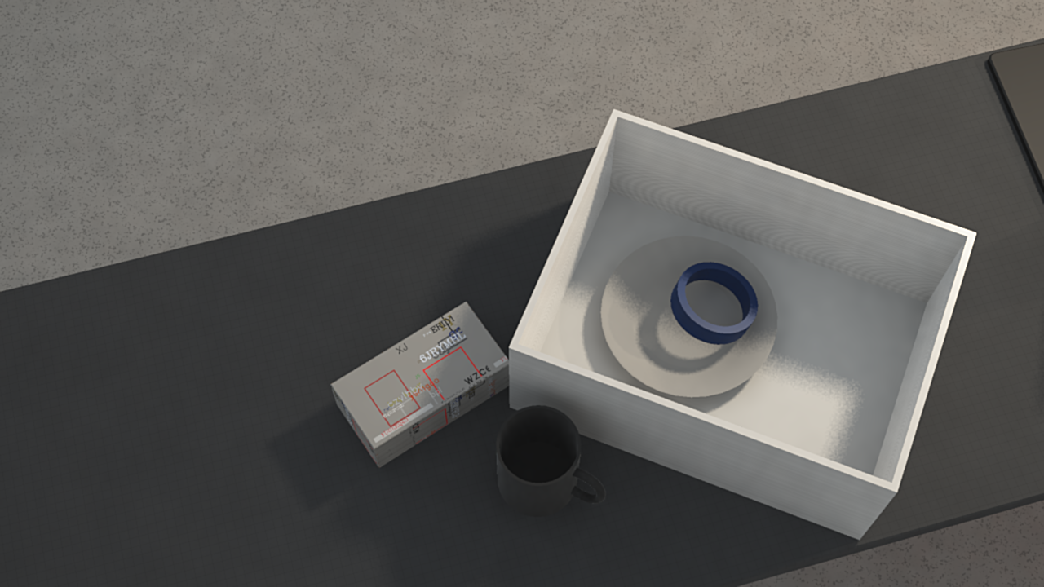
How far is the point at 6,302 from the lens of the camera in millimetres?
1669

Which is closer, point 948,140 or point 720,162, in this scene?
point 720,162

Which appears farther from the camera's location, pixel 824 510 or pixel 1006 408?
pixel 1006 408

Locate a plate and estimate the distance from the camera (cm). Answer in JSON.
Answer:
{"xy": [660, 336], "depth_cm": 164.6}

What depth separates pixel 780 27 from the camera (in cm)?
264.2

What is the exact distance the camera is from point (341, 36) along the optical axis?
2631mm

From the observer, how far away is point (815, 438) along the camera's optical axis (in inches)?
63.00

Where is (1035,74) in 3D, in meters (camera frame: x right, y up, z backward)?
(0.625, 0.266, -1.787)

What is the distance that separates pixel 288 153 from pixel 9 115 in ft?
1.630

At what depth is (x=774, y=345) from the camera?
1646mm

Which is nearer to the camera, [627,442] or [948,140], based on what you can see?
[627,442]

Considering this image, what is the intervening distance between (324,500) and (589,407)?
304mm

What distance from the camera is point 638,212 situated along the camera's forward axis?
67.57 inches

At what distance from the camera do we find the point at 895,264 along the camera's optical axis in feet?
5.318

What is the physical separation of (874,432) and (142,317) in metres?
0.826

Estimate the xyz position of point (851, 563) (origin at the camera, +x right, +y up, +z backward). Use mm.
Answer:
(501, -411, -2230)

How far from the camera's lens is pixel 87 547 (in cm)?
155.0

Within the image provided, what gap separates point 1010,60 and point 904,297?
35.3cm
